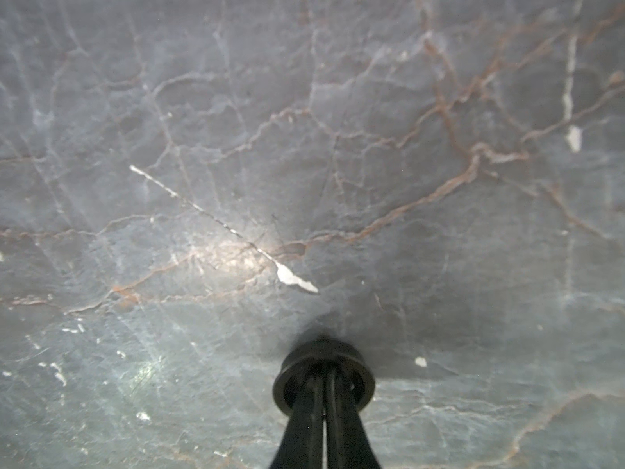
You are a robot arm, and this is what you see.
The black plug seen at [323, 360] is how far from the camera? No need to be exact.
~0.09 metres.
Work out which of the point at [226, 422] and the point at [88, 234] is closer to the camera.
The point at [88, 234].
Is it the case that the point at [504, 188] is closer to the camera than the point at [508, 425]? Write 1 for yes and 0 for no.
1
how far away is the point at [620, 385] from the camera in this shot
No need to be exact.
~0.09 metres.
Estimate how far the point at [508, 425] lies from the black plug seen at [323, 360] in the physical scene. No need to be exact.
~0.08 metres.
Give the depth of the point at [102, 392] relative to the camera. No need to be exact.
~0.12 metres.
Report the depth value at the point at [64, 196]. No need to be exact.
~0.09 metres.
